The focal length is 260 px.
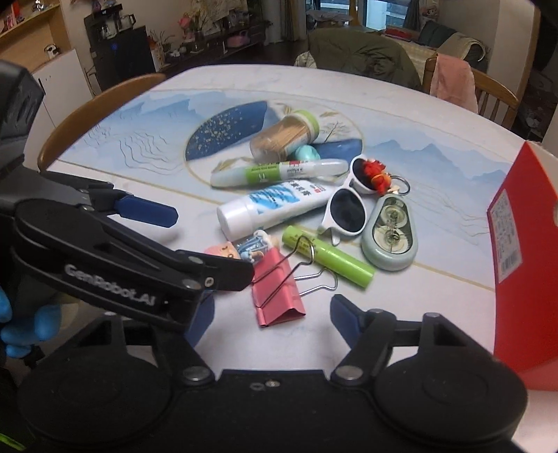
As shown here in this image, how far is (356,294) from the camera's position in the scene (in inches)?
7.78

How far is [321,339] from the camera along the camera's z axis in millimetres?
178

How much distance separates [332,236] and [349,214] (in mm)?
27

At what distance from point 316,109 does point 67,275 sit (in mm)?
418

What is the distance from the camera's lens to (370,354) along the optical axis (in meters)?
0.065

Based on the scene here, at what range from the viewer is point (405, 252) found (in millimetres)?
201

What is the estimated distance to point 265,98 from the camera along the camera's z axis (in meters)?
0.425

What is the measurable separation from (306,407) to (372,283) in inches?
6.79

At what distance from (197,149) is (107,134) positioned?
10.11 inches

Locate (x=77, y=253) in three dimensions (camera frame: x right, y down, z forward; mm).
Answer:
(-60, 4, 63)

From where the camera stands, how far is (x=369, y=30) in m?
2.766

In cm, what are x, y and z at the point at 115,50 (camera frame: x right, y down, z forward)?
(-134.6, -159.1, 145.4)

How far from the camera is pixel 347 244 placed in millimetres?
227

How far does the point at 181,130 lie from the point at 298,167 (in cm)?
23.9

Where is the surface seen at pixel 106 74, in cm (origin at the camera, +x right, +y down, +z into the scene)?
(-151.3, -148.0, 162.6)

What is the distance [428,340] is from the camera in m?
0.068

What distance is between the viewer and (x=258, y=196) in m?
0.225

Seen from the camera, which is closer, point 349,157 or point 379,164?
point 379,164

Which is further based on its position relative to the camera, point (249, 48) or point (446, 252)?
point (249, 48)

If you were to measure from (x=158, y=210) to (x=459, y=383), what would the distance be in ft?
0.718

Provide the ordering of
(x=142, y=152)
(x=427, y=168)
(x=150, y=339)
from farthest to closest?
(x=142, y=152), (x=427, y=168), (x=150, y=339)

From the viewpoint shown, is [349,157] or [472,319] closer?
[472,319]

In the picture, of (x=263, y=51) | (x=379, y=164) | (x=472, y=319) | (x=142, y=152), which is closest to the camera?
(x=472, y=319)
